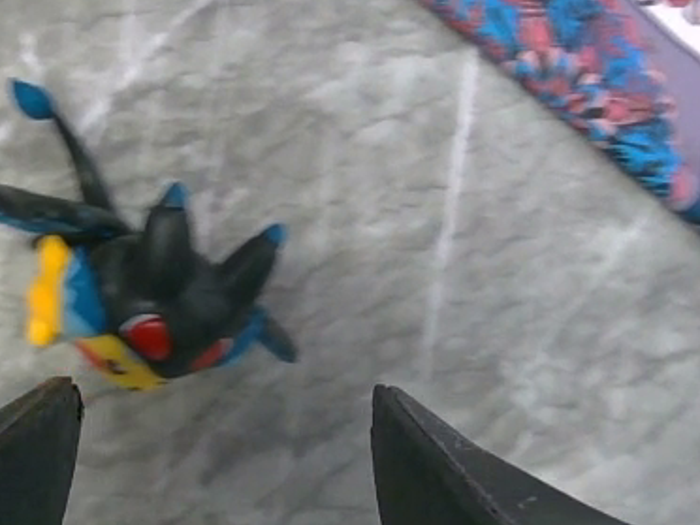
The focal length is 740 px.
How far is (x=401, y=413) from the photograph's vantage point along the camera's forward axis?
4.87 inches

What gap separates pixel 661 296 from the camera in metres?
0.265

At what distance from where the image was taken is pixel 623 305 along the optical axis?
0.258 meters

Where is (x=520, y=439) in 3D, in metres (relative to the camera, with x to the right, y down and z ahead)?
(0.053, 0.056, 0.238)

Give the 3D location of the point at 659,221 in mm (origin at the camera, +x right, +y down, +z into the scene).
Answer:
(104, -14, 266)

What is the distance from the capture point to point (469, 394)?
232 millimetres

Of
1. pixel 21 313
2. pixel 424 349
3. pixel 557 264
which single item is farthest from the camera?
pixel 557 264

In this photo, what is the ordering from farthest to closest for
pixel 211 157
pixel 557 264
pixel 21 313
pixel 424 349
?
1. pixel 557 264
2. pixel 424 349
3. pixel 211 157
4. pixel 21 313

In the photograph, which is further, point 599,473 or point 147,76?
point 599,473

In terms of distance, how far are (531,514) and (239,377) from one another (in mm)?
129

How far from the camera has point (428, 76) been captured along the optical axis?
0.233 m

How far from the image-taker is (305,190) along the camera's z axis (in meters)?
0.214

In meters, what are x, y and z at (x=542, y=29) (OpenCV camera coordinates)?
(0.059, -0.072, 0.242)

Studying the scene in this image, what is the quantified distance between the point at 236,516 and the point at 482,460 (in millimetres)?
117

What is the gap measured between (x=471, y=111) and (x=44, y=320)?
14.4 cm

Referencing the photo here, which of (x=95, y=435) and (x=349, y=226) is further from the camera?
(x=349, y=226)

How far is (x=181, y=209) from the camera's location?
0.137 m

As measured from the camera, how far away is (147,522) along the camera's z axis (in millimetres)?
189

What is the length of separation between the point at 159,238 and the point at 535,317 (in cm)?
14.6

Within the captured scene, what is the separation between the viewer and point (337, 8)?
0.729 ft

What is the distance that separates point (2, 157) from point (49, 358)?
0.053 meters

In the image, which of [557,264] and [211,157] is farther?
[557,264]

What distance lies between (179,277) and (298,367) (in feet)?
0.263
